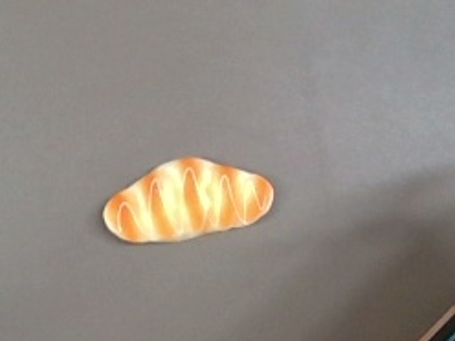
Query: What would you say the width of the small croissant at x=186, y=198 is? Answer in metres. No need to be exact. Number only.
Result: 0.06
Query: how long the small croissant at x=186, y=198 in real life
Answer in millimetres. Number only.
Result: 138
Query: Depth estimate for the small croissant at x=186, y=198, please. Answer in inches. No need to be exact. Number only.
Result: 23
